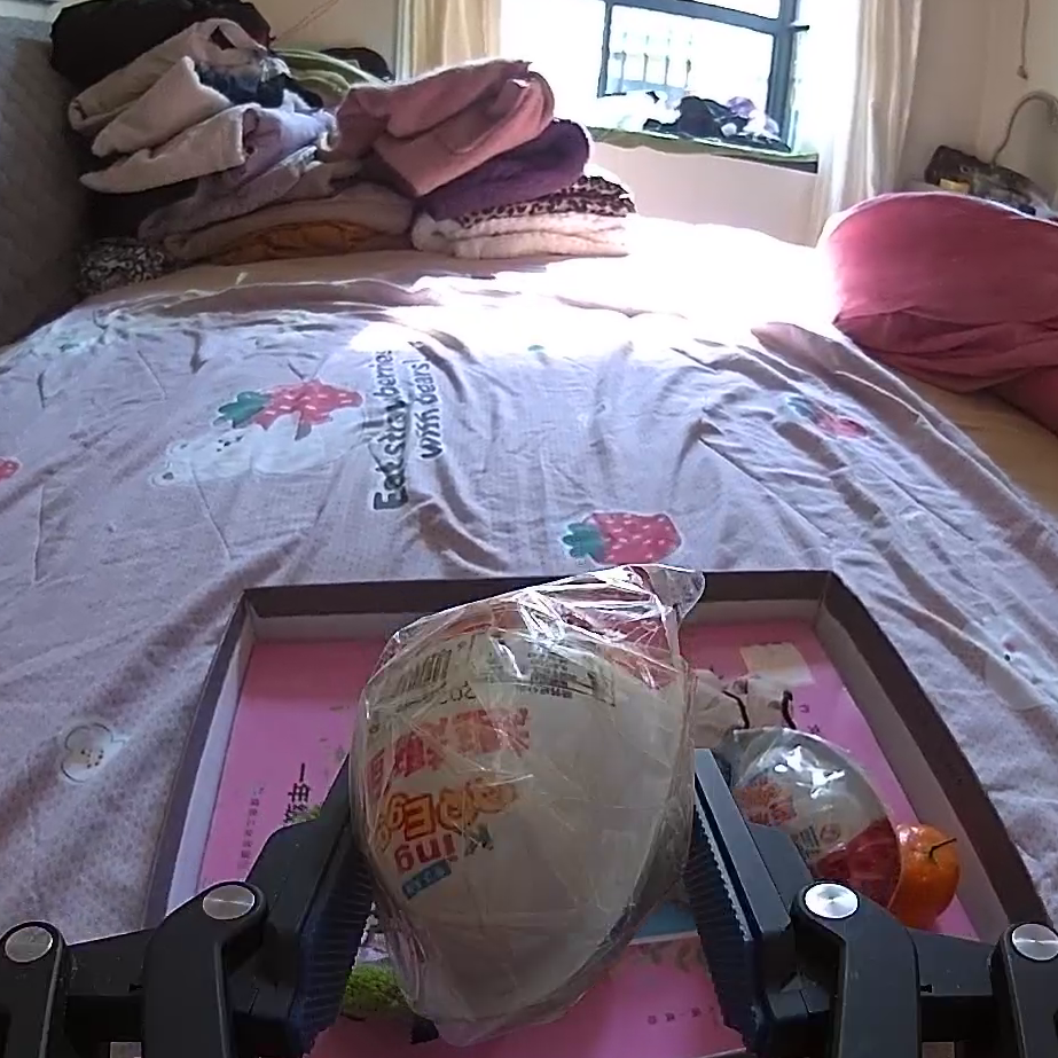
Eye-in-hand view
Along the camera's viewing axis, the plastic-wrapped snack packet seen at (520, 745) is 8.0 centimetres out.
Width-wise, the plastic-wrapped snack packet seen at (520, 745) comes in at 4.4 centimetres.
